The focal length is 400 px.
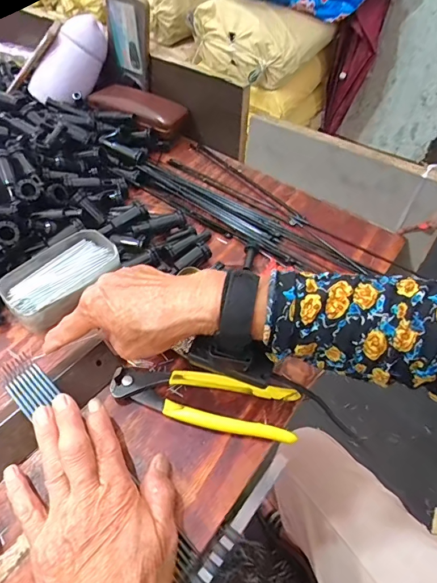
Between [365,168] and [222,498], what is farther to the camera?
[365,168]

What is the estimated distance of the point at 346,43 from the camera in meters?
1.344

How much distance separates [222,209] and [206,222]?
0.031 meters

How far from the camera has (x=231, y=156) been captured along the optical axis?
0.592m

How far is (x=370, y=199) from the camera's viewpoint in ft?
1.607

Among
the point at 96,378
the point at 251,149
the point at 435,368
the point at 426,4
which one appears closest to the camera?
the point at 435,368

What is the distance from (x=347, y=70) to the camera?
1419mm

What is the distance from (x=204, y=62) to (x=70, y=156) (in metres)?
1.080

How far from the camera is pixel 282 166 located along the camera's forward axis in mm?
563

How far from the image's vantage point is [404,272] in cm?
47.7

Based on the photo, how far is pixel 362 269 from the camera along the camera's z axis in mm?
473

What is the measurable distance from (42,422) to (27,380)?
0.044 m

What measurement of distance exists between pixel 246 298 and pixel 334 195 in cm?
31.0

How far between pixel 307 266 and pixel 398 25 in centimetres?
129.2

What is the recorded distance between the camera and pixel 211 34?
132.9 centimetres

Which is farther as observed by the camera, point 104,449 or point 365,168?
point 365,168

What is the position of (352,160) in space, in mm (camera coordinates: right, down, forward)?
(159, -155, 475)

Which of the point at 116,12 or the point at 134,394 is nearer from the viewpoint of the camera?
the point at 134,394

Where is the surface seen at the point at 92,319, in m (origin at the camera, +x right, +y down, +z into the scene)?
(-0.099, 0.022, 0.317)

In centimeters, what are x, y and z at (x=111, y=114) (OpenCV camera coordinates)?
(-15.6, -25.7, 57.7)

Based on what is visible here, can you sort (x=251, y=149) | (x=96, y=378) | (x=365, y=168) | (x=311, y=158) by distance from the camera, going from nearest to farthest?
1. (x=96, y=378)
2. (x=365, y=168)
3. (x=311, y=158)
4. (x=251, y=149)

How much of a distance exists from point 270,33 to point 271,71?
0.348 feet

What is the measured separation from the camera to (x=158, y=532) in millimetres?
278
